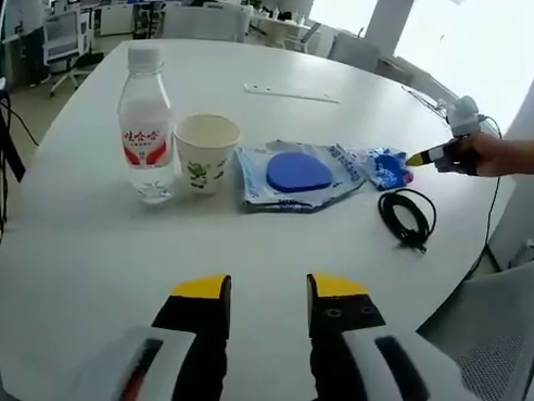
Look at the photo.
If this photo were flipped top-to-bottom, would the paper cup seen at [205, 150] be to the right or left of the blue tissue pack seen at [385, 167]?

left

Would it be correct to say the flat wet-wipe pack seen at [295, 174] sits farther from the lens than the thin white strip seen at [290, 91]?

no

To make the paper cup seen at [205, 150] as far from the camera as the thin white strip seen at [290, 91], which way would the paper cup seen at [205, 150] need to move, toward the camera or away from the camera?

away from the camera

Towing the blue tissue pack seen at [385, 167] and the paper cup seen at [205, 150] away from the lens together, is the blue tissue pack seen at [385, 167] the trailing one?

no

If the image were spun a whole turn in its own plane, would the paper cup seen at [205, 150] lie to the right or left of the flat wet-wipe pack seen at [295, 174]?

left

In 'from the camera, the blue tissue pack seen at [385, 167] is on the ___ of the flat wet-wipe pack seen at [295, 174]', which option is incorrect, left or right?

left

